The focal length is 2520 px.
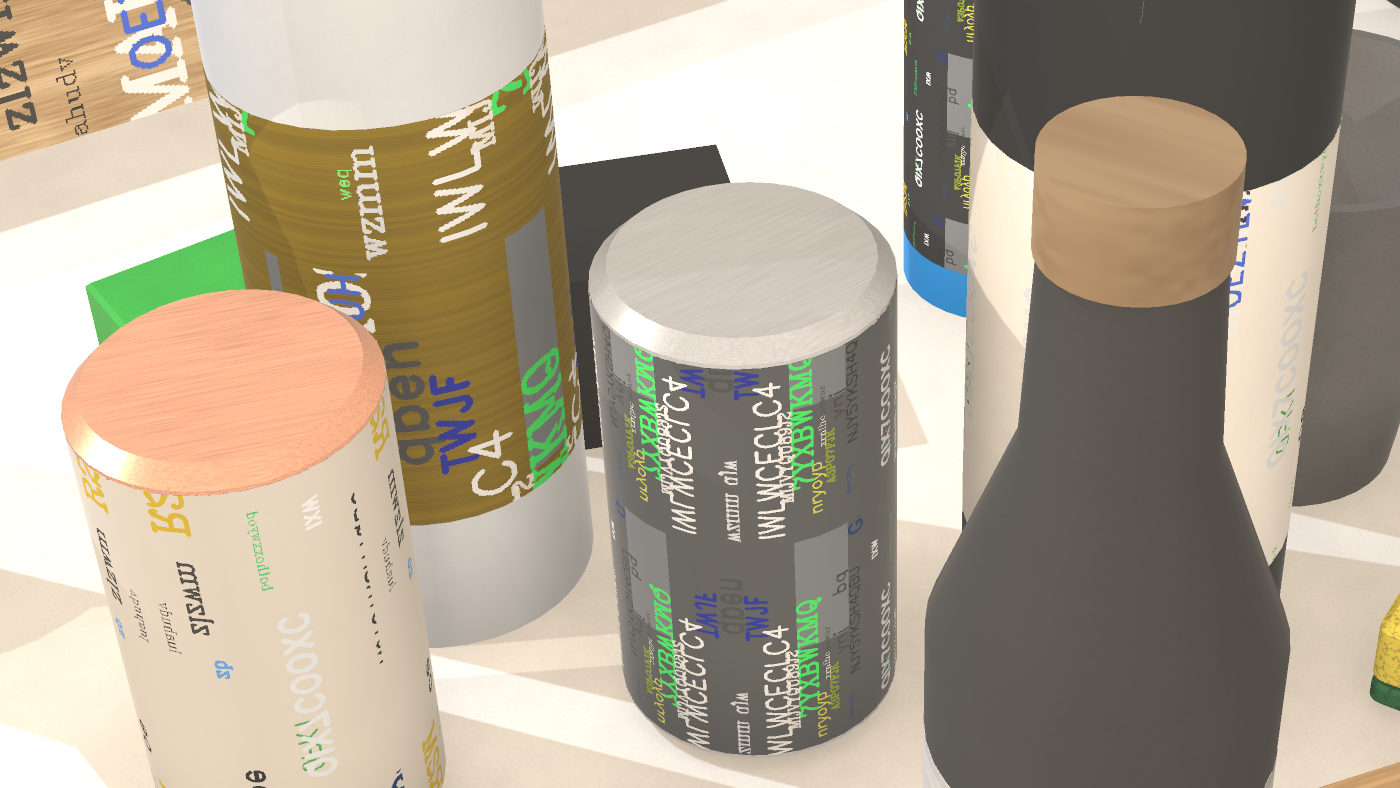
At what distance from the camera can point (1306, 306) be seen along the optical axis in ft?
1.744

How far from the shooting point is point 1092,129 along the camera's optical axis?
0.366 metres

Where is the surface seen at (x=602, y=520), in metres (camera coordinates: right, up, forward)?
(-0.025, -0.033, 0.658)

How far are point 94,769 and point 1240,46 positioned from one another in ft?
1.027

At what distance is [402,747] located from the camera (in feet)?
1.816

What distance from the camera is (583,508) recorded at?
2.081ft

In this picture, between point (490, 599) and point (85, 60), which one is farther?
point (85, 60)

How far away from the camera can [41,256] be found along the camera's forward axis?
76.7 centimetres

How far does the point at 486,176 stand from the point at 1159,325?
220 mm

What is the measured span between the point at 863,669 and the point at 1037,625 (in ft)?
0.620

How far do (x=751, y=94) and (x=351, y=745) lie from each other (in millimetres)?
344

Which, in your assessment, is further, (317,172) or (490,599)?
(490,599)

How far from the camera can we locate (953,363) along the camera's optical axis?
2.309 feet

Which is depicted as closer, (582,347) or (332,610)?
(332,610)

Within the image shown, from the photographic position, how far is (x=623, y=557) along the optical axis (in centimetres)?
56.8

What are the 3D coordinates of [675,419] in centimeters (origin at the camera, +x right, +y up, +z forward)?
(-0.5, -0.5, 52.6)

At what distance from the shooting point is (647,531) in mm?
552
